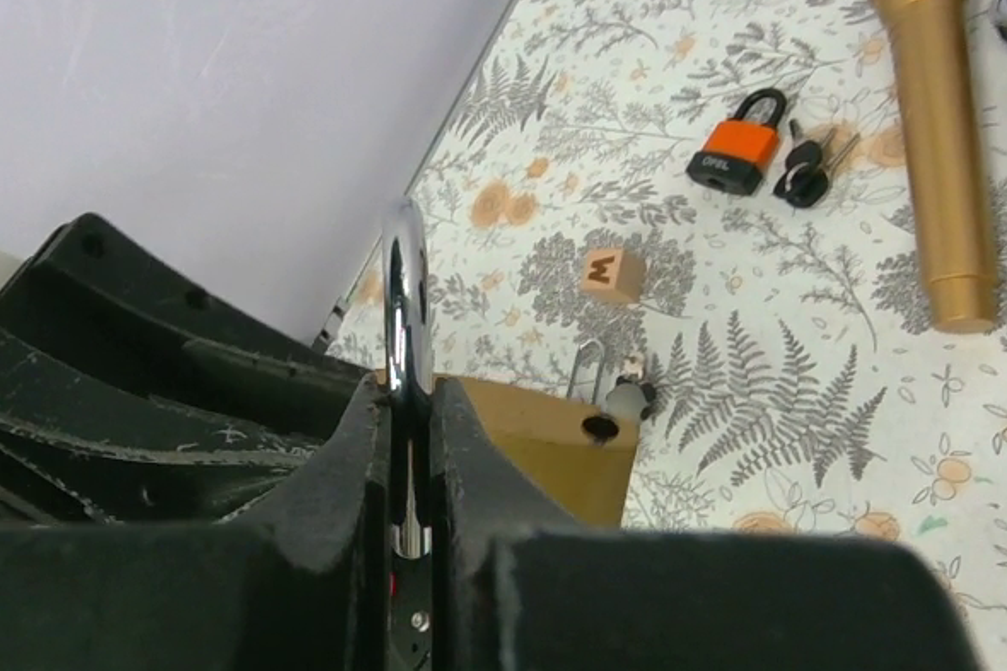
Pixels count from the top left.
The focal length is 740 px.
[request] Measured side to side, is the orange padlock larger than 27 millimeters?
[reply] yes
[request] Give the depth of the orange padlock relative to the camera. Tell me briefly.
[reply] Maybe 463 millimeters.
